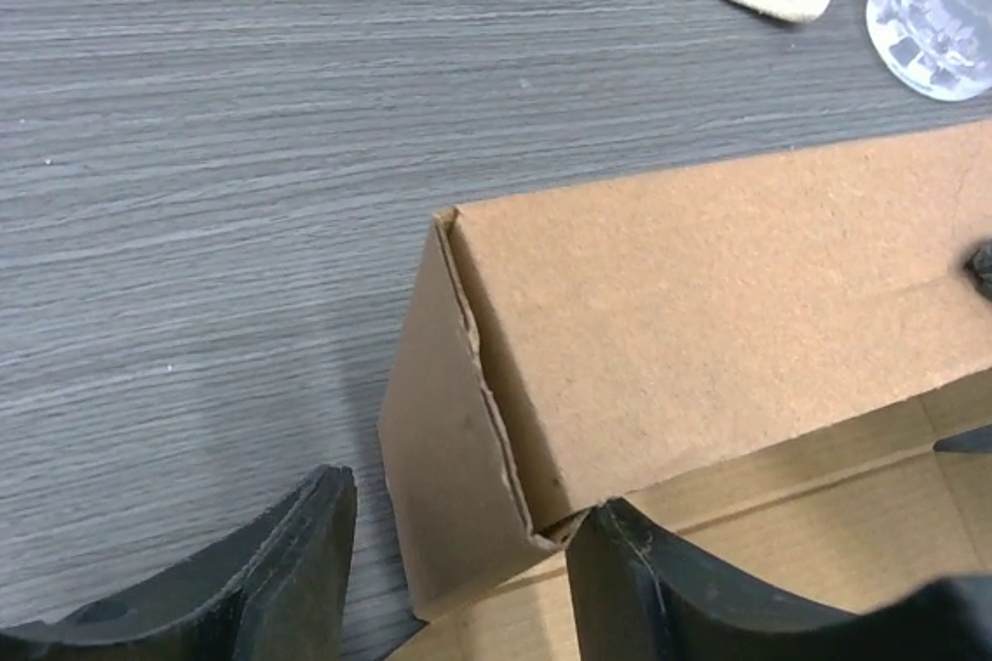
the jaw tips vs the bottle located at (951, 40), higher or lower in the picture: Lower.
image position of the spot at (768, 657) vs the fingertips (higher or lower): Lower.
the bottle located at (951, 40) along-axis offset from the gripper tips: 188 mm.
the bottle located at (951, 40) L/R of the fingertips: Right.
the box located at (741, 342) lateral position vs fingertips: Right: 45 mm.
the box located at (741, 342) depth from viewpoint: 105 mm.
